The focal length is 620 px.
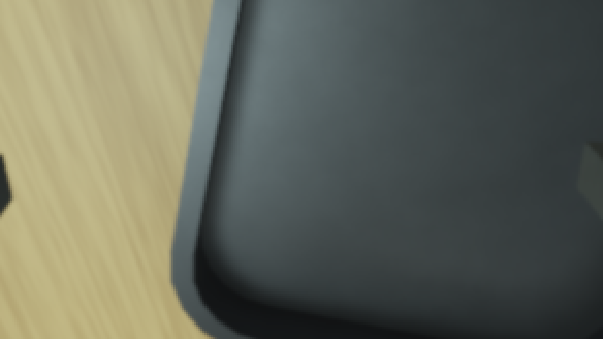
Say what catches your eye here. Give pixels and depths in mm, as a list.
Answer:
- tray (523, 21): 182 mm

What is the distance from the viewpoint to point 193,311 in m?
0.21

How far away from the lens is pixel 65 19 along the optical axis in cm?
18.7

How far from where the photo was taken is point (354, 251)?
22.3 cm

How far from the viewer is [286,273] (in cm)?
22.8

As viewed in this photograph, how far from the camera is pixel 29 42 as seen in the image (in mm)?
191

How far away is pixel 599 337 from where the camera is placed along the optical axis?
235 millimetres

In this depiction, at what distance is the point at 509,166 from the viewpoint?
206 millimetres

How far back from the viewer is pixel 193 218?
19.5cm
